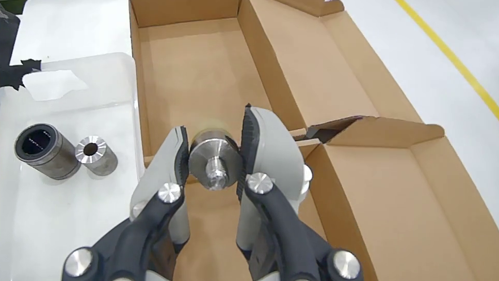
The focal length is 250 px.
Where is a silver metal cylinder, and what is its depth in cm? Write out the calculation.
Pixel: (45, 159)
Edges: (37, 170), (60, 132)
Size in the image = √((60 - 37)² + (170 - 132)²) = 44 px
Physical size ≈ 5.2 cm
Depth = focal length · physical size / size in the image = 250 · 5.2 / 44 = 29.5 cm
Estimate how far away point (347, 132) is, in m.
0.30
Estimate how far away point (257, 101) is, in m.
0.42
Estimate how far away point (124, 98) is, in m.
0.39
